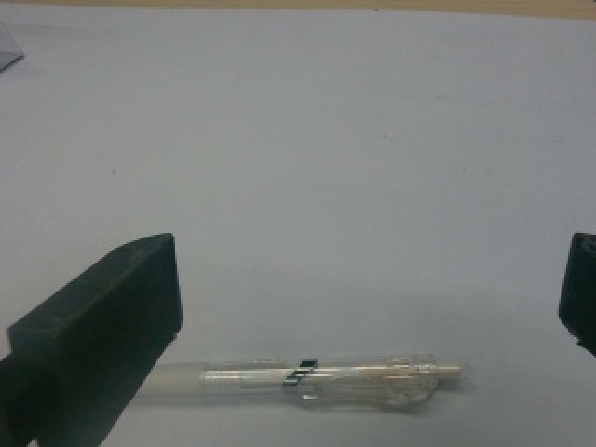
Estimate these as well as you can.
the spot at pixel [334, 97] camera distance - 0.28 meters
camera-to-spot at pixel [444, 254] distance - 0.19 meters
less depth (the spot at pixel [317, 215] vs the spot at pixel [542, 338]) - the spot at pixel [542, 338]
